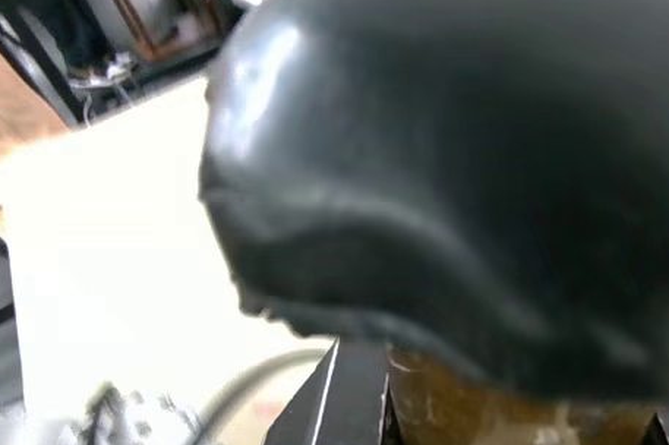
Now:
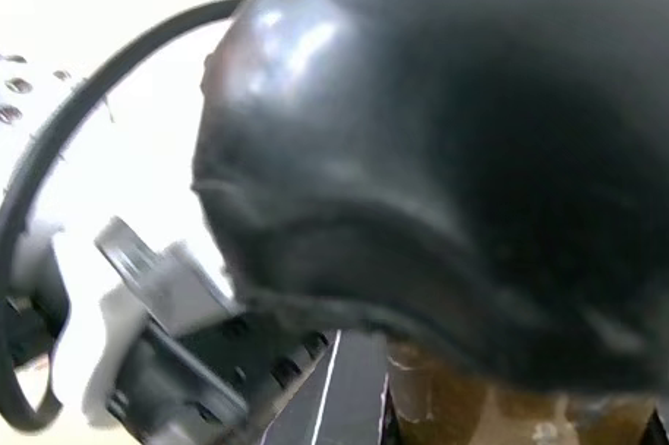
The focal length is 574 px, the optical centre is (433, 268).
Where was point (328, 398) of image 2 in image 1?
on the gripper
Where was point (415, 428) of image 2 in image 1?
on the gripper
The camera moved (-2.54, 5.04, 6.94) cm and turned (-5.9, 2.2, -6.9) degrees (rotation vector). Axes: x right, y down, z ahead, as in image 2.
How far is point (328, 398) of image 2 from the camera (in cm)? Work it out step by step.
In image 1: it moves with the camera, so can't triangulate
Depth by eye ~ 6.6 cm
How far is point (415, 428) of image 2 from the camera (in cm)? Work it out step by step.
In image 1: it moves with the camera, so can't triangulate
Depth by eye ~ 6.0 cm
